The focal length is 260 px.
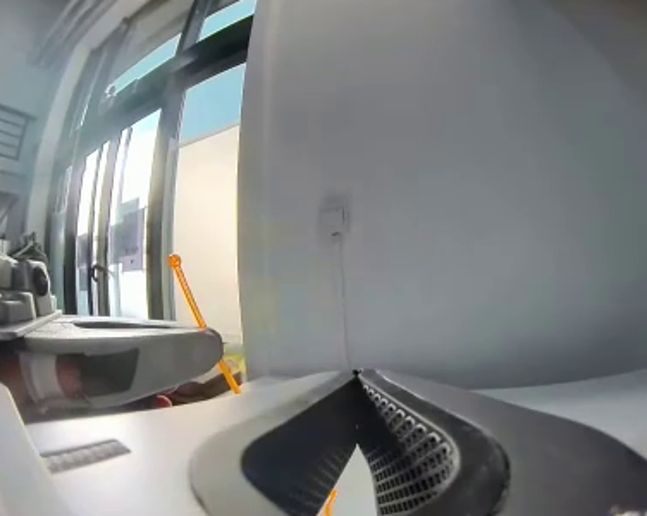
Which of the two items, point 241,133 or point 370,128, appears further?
point 241,133

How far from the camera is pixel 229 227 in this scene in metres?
1.315

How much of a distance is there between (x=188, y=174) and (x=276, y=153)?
915 millimetres

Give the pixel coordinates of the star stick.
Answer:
[195, 310]

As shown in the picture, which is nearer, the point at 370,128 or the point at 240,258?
the point at 370,128

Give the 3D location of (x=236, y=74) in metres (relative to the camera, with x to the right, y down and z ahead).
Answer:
(-0.583, -1.140, 1.418)

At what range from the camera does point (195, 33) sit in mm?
1586

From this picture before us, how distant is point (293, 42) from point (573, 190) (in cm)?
116.6

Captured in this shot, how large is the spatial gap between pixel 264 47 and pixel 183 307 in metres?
1.431

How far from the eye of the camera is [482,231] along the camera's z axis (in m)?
0.630

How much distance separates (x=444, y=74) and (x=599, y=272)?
778mm

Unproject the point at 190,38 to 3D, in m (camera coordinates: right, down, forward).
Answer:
(-1.097, -1.659, 1.561)

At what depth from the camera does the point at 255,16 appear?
0.960 metres

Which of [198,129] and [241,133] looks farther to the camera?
[198,129]

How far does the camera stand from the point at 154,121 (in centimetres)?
165.8

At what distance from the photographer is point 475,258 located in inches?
25.05

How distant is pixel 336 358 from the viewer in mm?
790

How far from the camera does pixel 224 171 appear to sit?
1361mm
